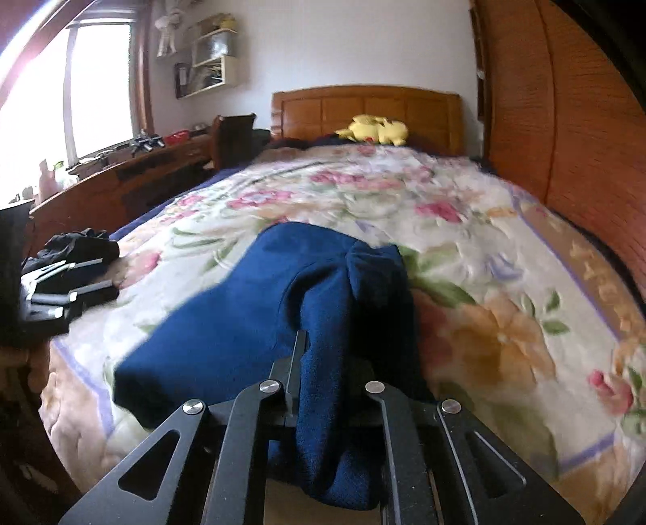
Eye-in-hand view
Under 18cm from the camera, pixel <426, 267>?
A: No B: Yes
A: No
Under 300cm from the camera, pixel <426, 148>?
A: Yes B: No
A: Yes
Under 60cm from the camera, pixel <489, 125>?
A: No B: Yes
A: No
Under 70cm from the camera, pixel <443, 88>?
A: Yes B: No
B: No
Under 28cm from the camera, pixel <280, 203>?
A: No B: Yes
A: No
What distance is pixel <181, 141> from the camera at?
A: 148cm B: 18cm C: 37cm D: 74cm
A: 148cm
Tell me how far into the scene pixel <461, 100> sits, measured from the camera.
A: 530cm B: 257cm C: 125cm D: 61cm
C: 125cm
